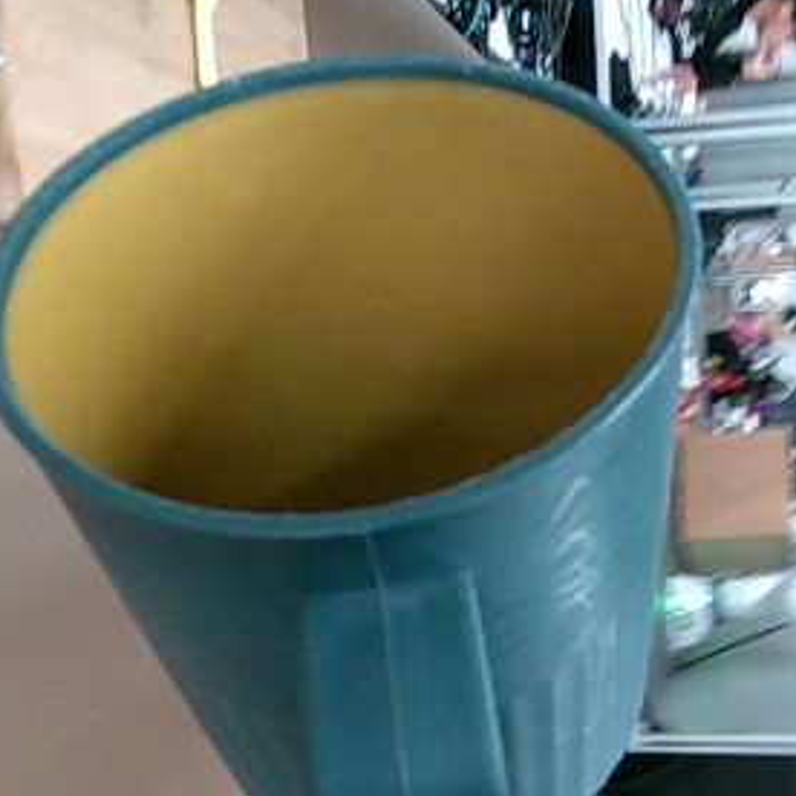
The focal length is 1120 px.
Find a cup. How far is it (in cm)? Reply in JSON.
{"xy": [361, 442], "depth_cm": 18.4}
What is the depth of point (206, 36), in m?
0.643
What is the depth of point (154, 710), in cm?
60.6
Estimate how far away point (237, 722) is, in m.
0.130
